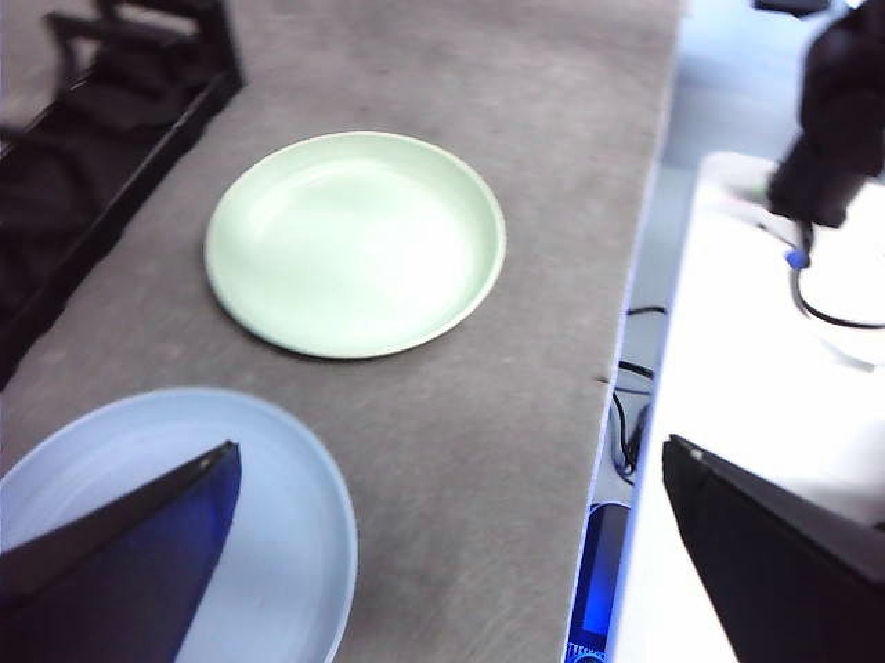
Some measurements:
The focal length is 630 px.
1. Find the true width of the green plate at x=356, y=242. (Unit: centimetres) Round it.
20
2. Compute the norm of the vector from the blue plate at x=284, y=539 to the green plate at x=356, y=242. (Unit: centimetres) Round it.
21
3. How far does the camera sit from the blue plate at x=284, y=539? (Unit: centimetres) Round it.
34
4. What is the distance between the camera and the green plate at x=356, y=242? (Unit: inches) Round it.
18
